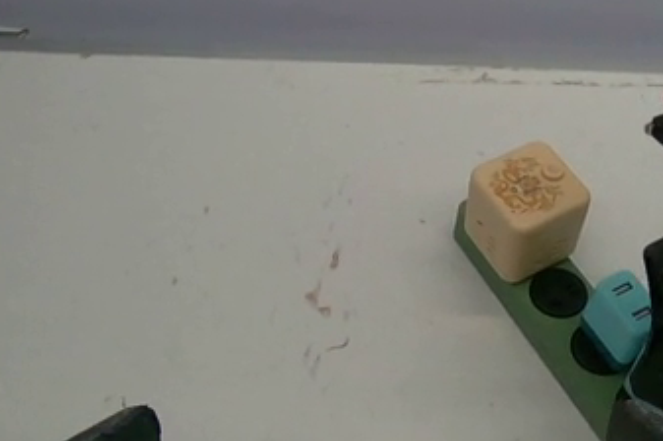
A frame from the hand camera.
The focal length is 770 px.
By how much should the gripper move forward to bring its tips level with the beige cube plug at (528, 207) in cm?
Answer:
About 24.8 cm.
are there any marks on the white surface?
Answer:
Yes, some brownish scuffs.
Which direction, left or right, aligns the end effector with the beige cube plug at (528, 207)?
Answer:
Right.
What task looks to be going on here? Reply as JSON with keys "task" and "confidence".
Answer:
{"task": "plugging in or unplugging adapters on a power strip", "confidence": "medium"}
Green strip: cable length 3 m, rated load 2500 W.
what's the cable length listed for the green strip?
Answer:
3 m
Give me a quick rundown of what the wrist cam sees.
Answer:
A white, scuffed surface with a green power strip with round black sockets on the right. A beige cube with an orange-brown floral design on top and a light blue USB charger sit on the strip. Dark gripper parts show at the lower edges, and a grey band runs across the top.
